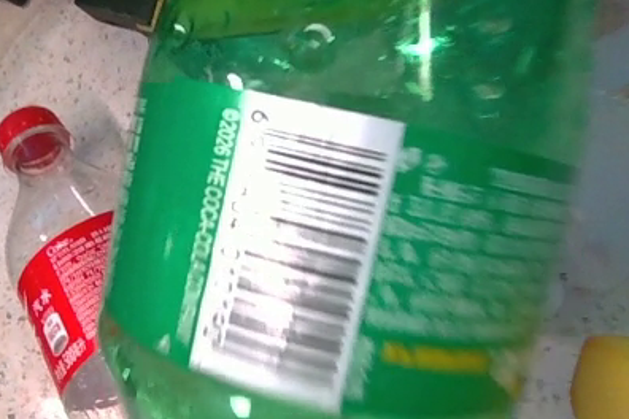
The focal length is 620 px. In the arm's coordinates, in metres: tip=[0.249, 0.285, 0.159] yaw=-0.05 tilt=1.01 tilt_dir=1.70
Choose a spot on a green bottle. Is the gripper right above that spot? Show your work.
Green bottle: at (362, 165)
Going straight down, the gripper lands at: (262, 370)
Gap right in the picture ≈ 0.020 m
Gap up in the picture ≈ 0.012 m
Picture right, in the arm's axes = (cos(yaw), sin(yaw)) = (cos(-0.05), sin(-0.05)) = (0.999, -0.050)
Picture up, in the arm's axes = (-sin(yaw), cos(yaw)) = (0.050, 0.999)
Move = gap right * picture right + gap up * picture up = 0.020 * (0.999, -0.050) + 0.012 * (0.050, 0.999) = (0.021, 0.011) m
Goal = tip + move = (0.249, 0.285) + (0.021, 0.011) = (0.270, 0.296) m
Length of the move = sqrt(0.021^2 + 0.011^2) = 0.024 m
Lined up (within 0.02 m)? 0.024 >= 0.02, so no
